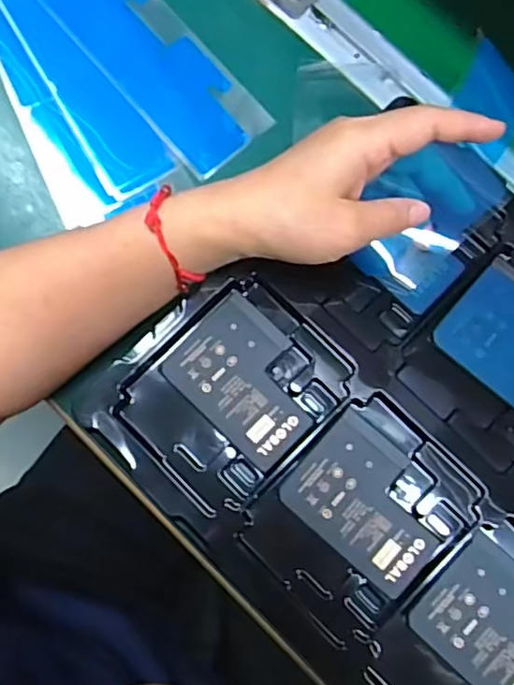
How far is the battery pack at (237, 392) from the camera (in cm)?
35.8
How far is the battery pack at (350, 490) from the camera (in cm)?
34.8
